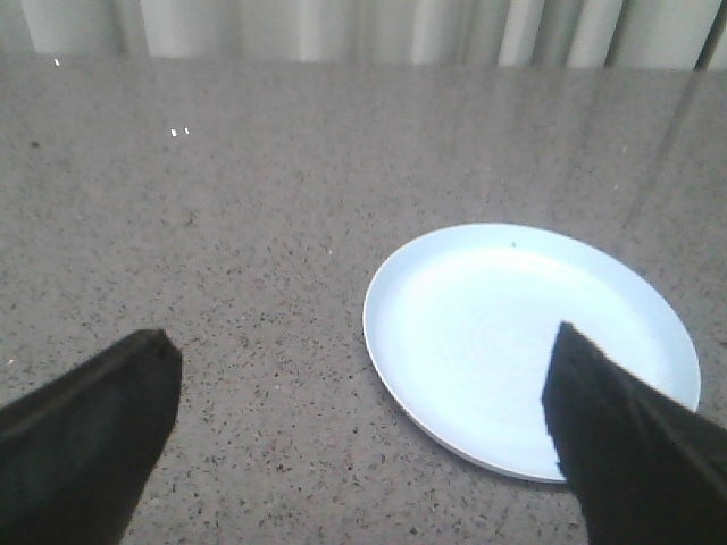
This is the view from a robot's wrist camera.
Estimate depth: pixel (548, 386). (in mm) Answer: I'd estimate 104 mm.
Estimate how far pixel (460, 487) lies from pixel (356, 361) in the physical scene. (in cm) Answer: It comes to 8.8 cm.
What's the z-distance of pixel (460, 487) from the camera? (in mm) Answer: Somewhere near 265 mm.
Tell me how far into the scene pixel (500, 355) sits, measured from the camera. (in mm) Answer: Estimated at 326 mm.
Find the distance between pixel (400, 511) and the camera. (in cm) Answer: Somewhere near 25.6 cm.
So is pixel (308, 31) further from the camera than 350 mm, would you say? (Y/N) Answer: Y
